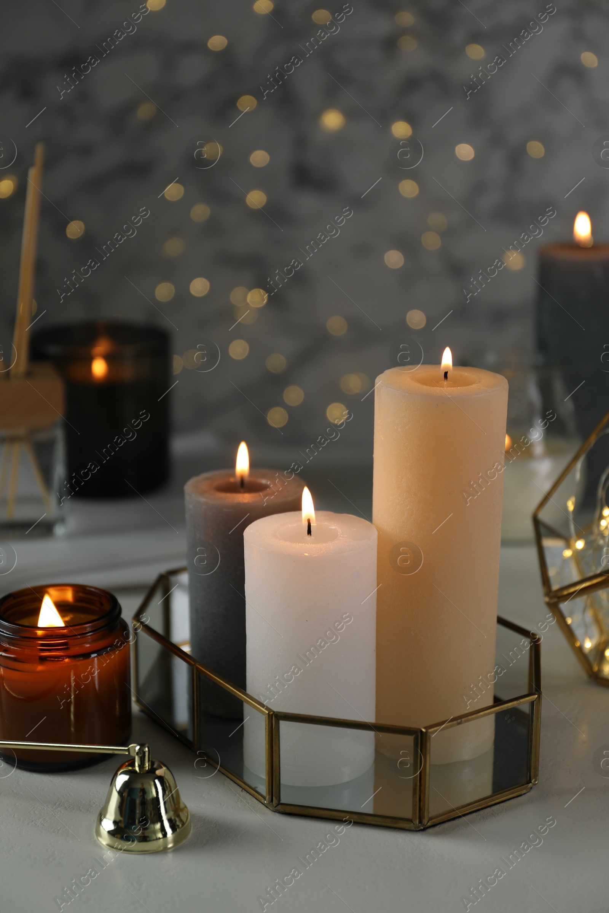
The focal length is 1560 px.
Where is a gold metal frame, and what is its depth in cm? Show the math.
Pixel: (280, 716)
Edges: (135, 686), (538, 773)
Size in the image = √((538 − 135)² + (773 − 686)²) = 412 px
Physical size ≈ 20.2 cm
Depth = focal length × physical size ÷ size in the image = 1560 × 20.2 ÷ 412 = 76.5 cm
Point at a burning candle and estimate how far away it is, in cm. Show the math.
Pixel: (438, 546)
Edges: (435, 761), (445, 352)
Size in the image = √((445 − 435)² + (761 − 352)²) = 409 px
Physical size ≈ 20.6 cm
Depth = focal length × physical size ÷ size in the image = 1560 × 20.6 ÷ 409 = 78.6 cm
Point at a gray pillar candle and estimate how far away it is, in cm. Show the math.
Pixel: (227, 568)
Edges: (208, 712), (236, 473)
Size in the image = √((236 − 208)² + (712 − 473)²) = 241 px
Physical size ≈ 12.9 cm
Depth = focal length × physical size ÷ size in the image = 1560 × 12.9 ÷ 241 = 83.5 cm
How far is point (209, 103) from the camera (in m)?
1.295
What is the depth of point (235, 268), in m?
1.351
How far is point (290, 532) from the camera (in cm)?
78.1
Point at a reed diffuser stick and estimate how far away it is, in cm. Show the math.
Pixel: (28, 263)
Edges: (17, 376), (39, 142)
Size in the image = √((39 − 17)² + (376 − 142)²) = 235 px
Physical size ≈ 16.8 cm
Depth = focal length × physical size ÷ size in the image = 1560 × 16.8 ÷ 235 = 111.5 cm
